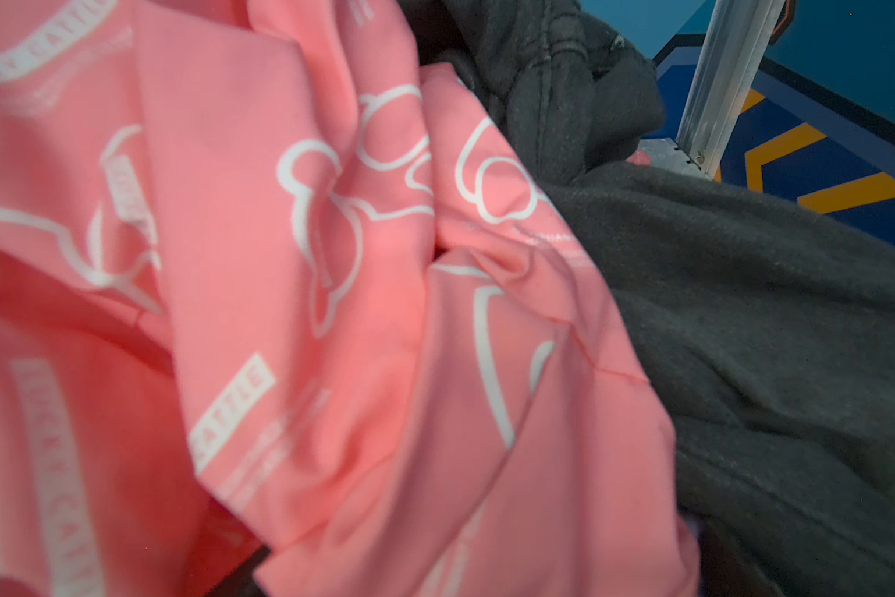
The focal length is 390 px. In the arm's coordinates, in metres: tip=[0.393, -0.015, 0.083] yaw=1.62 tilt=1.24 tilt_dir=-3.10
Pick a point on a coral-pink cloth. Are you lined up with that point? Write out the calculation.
Coral-pink cloth: at (279, 276)
Where the gripper would land if lowered vertically: (500, 541)
Error right in the image ~ -0.035 m
Error up in the image ~ 0.019 m
Image right, in the arm's axes = (cos(yaw), sin(yaw)) = (cos(1.62), sin(1.62)) = (-0.049, 0.999)
Image up, in the arm's axes = (-sin(yaw), cos(yaw)) = (-0.999, -0.049)
Move = error right * image right + error up * image up = -0.035 * (-0.049, 0.999) + 0.019 * (-0.999, -0.049) = (-0.017, -0.036) m
Target = tip + move = (0.393, -0.015) + (-0.017, -0.036) = (0.376, -0.051) m
Length of the move = sqrt((-0.017)**2 + (-0.036)**2) = 0.040 m
Lined up (within 0.02 m)? 0.040 >= 0.02, so no
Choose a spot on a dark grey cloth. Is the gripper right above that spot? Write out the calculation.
Dark grey cloth: at (872, 412)
Where the gripper would land if lowered vertically: (500, 541)
Error right in the image ~ 0.092 m
Error up in the image ~ 0.021 m
Image right, in the arm's axes = (cos(yaw), sin(yaw)) = (cos(1.62), sin(1.62)) = (-0.049, 0.999)
Image up, in the arm's axes = (-sin(yaw), cos(yaw)) = (-0.999, -0.049)
Move = error right * image right + error up * image up = 0.092 * (-0.049, 0.999) + 0.021 * (-0.999, -0.049) = (-0.025, 0.091) m
Target = tip + move = (0.393, -0.015) + (-0.025, 0.091) = (0.368, 0.076) m
Length of the move = sqrt((-0.025)**2 + 0.091**2) = 0.094 m
Lined up (within 0.02 m)? 0.094 >= 0.02, so no
